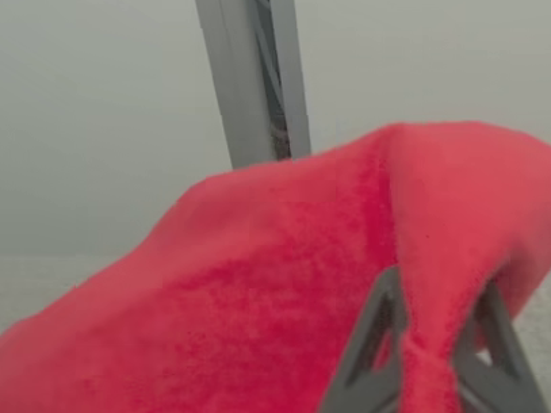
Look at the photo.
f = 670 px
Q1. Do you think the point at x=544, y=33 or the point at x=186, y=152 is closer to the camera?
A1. The point at x=544, y=33.

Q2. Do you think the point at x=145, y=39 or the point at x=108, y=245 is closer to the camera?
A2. The point at x=145, y=39.

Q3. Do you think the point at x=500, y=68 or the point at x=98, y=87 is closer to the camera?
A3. The point at x=500, y=68.

